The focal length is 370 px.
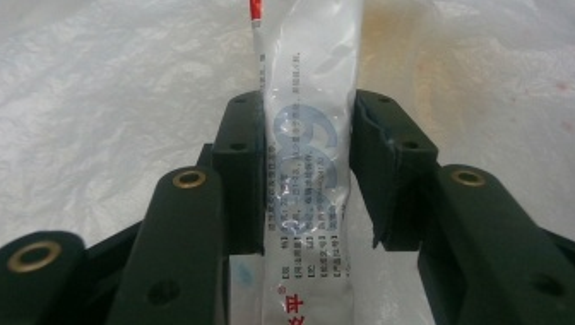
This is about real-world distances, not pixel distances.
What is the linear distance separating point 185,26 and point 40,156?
0.086 meters

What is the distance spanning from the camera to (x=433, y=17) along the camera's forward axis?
0.202 metres

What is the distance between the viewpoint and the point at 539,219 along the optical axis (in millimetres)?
140

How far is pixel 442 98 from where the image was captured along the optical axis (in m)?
0.169

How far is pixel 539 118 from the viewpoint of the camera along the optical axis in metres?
0.169

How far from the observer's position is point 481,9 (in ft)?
0.693

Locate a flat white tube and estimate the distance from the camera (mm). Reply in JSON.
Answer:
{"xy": [307, 113], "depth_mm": 90}

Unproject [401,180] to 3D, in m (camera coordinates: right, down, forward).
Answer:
(0.024, 0.004, 0.077)

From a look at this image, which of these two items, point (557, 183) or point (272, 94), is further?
point (557, 183)

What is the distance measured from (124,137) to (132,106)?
0.049 ft

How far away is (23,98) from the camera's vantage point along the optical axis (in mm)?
141

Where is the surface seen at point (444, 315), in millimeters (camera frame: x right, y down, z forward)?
(30, 29, 71)

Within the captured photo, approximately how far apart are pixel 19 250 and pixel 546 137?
0.190 meters

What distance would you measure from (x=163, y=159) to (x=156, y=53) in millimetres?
56

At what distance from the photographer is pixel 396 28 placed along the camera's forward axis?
193 mm

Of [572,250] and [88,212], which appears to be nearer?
[572,250]

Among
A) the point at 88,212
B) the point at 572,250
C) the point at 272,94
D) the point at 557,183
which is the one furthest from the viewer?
the point at 557,183

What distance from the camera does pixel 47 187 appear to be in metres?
0.126
